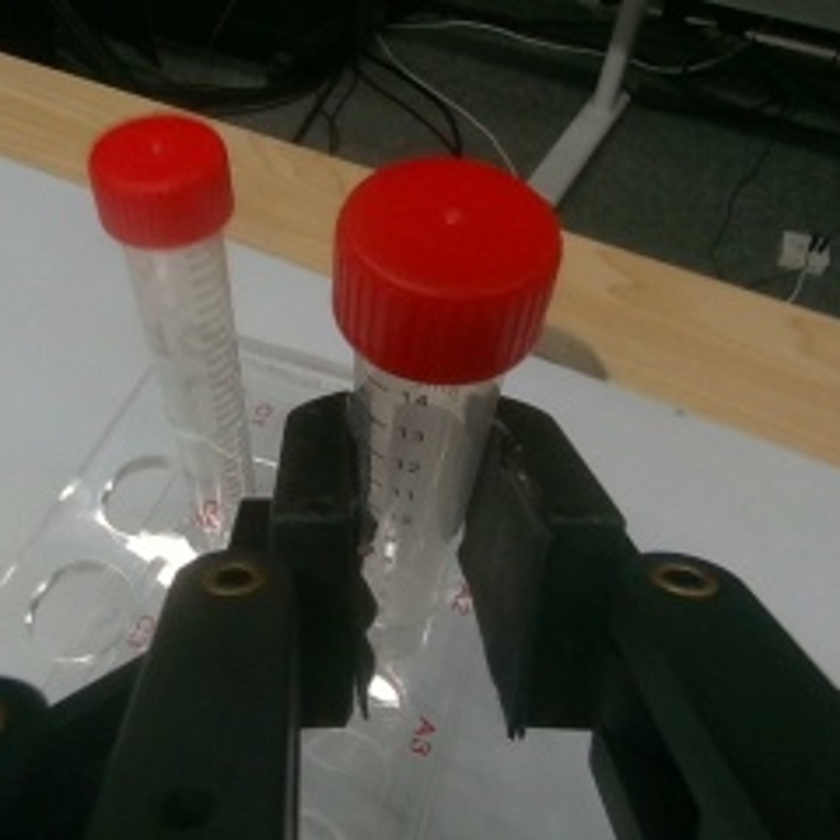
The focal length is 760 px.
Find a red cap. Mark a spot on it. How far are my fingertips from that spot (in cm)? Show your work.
Where the fingertips would meet: at (398, 463), depth ≈ 11.2 cm
Red cap: at (449, 232), depth ≈ 5.5 cm
Ahead = object depth − fingertip depth = 5.5 − 11.2 = -5.7 cm
Right of the fingertips ≈ -0.1 cm
Down from the fingertips ≈ -2.0 cm
Total distance = √(ahead² + right² + down²) = √((-5.7)² + (-0.1)² + (-2.0)²) = 6.0 cm
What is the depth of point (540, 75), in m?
1.624
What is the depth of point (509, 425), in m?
0.089
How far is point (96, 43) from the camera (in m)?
1.362
